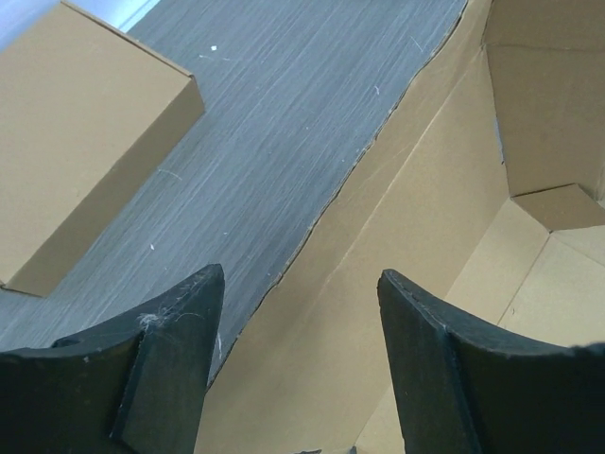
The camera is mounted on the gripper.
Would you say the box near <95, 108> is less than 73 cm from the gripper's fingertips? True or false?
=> True
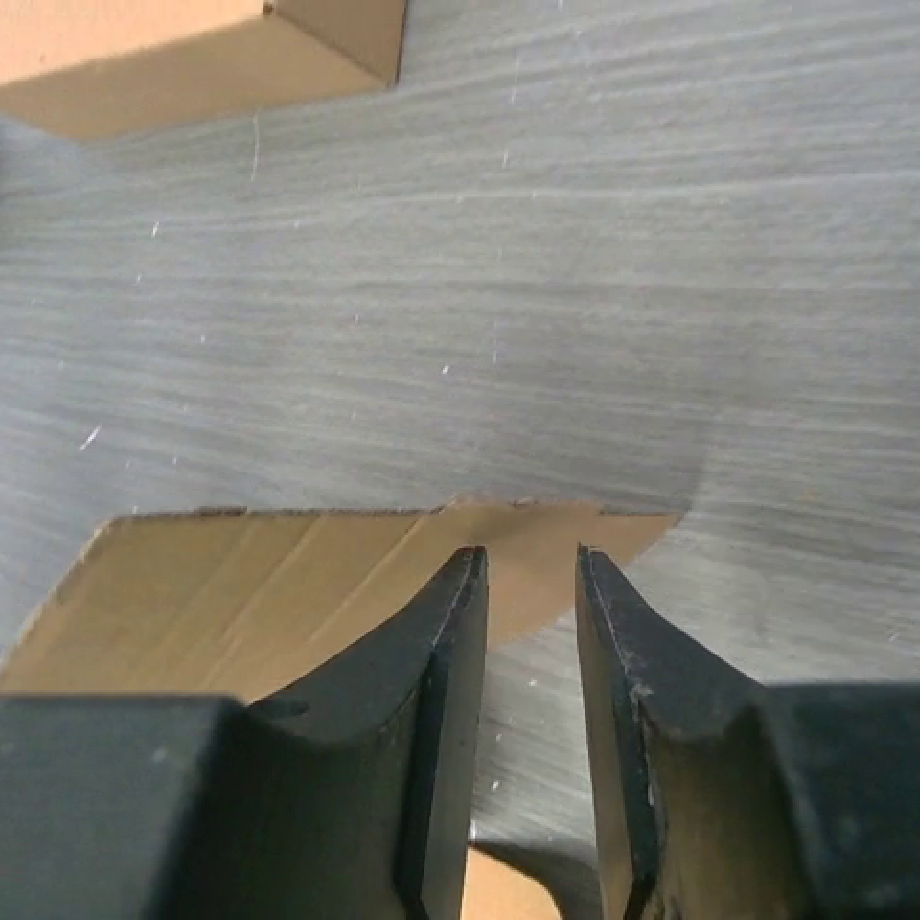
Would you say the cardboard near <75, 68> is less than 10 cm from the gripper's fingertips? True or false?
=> False
